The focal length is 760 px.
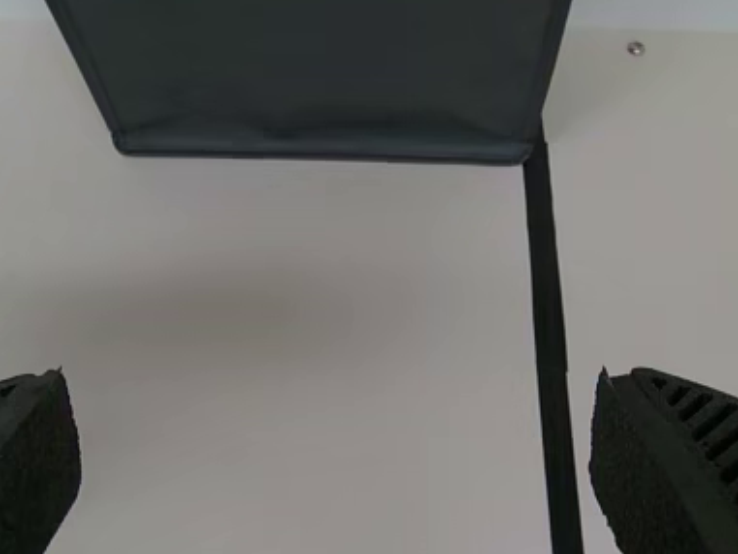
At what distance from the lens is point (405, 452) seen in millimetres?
444

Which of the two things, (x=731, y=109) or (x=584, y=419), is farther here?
(x=731, y=109)

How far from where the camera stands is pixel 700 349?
18.83 inches

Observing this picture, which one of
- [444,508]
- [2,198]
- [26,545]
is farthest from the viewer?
[2,198]

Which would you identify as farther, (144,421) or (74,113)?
(74,113)

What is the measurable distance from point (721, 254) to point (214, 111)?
356 millimetres

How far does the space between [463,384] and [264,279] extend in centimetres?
14.7

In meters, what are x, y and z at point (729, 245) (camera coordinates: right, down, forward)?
(0.247, -0.022, 0.517)

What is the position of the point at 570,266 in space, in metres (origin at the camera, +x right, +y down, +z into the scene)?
(0.135, -0.007, 0.508)

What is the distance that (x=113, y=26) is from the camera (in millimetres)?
461

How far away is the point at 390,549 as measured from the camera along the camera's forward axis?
41.7cm

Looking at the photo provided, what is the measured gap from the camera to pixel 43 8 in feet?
2.008

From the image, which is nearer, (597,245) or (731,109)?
(597,245)

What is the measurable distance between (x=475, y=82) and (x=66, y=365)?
31.1 cm

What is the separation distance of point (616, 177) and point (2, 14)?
485mm

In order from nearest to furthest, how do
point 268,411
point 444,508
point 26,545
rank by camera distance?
point 26,545 → point 444,508 → point 268,411

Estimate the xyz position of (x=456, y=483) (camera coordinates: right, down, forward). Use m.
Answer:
(0.051, 0.121, 0.435)

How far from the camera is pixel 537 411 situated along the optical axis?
0.457 m

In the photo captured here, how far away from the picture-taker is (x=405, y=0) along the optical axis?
0.442 meters

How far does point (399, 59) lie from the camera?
0.478m

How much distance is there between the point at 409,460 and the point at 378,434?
0.024 m

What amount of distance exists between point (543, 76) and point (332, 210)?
16.2 centimetres

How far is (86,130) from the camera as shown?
0.563 metres
